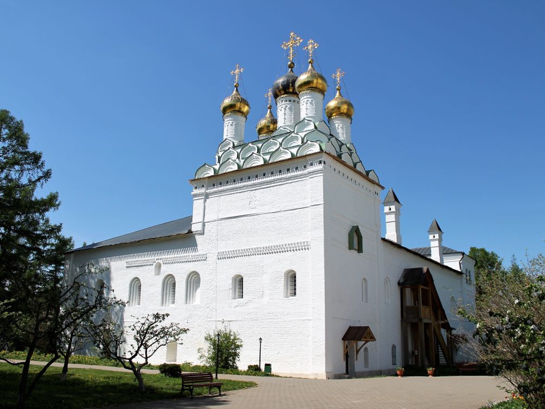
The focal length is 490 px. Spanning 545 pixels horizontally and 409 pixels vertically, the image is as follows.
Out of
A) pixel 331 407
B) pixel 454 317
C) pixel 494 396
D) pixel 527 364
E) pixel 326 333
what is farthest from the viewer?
pixel 454 317

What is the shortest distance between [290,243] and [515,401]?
10.1m

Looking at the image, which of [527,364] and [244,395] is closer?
[527,364]

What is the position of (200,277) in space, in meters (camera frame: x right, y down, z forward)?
(-3.03, 3.10, 20.90)

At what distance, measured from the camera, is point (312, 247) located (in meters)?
18.1

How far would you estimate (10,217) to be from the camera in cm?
1921

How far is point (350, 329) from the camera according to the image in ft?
59.5

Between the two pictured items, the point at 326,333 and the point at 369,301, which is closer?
the point at 326,333

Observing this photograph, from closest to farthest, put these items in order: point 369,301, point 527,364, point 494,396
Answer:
point 527,364, point 494,396, point 369,301

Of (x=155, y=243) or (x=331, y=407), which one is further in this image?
(x=155, y=243)

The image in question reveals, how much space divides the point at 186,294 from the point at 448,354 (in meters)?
12.7

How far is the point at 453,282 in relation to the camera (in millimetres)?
31171

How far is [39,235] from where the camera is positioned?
69.2 ft

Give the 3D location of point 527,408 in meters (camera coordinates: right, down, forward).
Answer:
(4.58, 3.66, 8.80)

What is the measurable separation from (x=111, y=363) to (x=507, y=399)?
49.0ft

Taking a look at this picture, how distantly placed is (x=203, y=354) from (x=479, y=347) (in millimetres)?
11527

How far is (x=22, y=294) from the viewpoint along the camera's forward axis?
2074 centimetres

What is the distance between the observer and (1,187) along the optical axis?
19.4 meters

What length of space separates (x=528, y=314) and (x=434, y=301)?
1915 centimetres

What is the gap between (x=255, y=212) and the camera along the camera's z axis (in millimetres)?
20105

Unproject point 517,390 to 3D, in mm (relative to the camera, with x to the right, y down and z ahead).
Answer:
(4485, 3396, 8954)

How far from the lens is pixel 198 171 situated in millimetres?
22503

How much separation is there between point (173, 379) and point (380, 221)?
11703 millimetres
